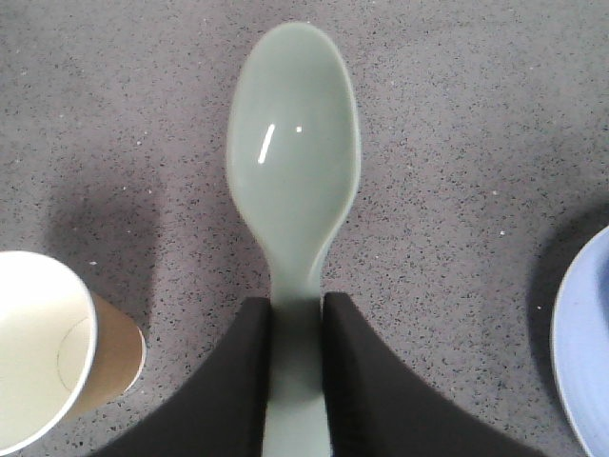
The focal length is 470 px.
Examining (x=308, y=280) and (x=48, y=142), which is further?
(x=48, y=142)

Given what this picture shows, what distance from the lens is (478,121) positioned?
1.314ft

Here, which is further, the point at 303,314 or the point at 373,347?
the point at 303,314

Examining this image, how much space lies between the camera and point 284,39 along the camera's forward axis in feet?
0.453

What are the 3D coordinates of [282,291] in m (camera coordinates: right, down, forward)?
(-0.003, 0.021, 0.118)

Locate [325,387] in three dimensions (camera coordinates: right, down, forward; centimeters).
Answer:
(0.8, 4.2, 11.0)

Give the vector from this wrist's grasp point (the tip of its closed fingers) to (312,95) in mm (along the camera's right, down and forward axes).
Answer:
(5, -62, 12)

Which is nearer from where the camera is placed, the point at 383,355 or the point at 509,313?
the point at 383,355

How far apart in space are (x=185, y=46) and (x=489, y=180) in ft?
0.948

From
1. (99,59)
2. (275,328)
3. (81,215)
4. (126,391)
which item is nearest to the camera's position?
(275,328)

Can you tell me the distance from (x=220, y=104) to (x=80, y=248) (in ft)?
0.536

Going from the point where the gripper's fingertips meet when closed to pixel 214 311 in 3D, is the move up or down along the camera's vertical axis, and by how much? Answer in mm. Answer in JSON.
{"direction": "down", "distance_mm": 46}

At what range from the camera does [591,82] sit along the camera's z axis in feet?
1.358

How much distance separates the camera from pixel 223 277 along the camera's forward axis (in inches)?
13.97

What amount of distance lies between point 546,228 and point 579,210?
3.1cm

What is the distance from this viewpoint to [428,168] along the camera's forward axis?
1.264 ft

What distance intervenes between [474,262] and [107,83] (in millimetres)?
340

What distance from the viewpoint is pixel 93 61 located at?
421mm

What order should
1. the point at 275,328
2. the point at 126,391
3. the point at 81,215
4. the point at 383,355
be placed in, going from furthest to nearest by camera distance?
the point at 81,215
the point at 126,391
the point at 275,328
the point at 383,355

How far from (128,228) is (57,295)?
0.104 m

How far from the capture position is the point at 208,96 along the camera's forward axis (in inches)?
16.12

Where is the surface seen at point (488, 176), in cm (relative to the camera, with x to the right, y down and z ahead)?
(15.9, -2.6, 38.3)

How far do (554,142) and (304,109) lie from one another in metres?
0.338

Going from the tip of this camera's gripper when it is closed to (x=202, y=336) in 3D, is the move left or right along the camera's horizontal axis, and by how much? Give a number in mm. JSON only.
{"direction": "left", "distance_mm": 65}

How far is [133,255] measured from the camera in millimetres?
360

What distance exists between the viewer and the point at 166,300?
1.146ft

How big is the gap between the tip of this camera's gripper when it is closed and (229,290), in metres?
0.238
